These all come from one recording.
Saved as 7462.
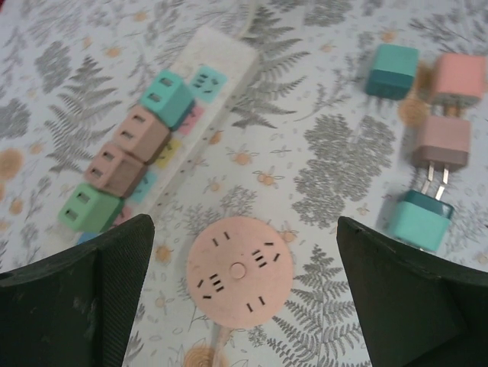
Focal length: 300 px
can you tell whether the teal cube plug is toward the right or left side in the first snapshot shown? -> Right
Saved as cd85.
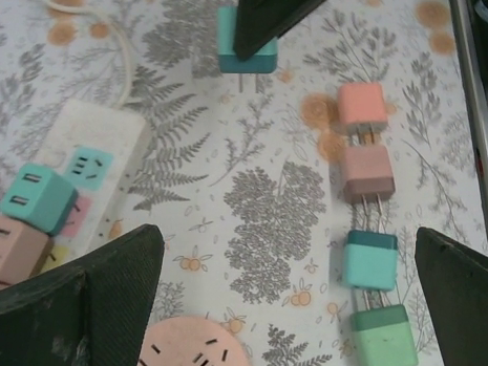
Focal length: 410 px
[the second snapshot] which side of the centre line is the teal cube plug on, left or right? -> Left
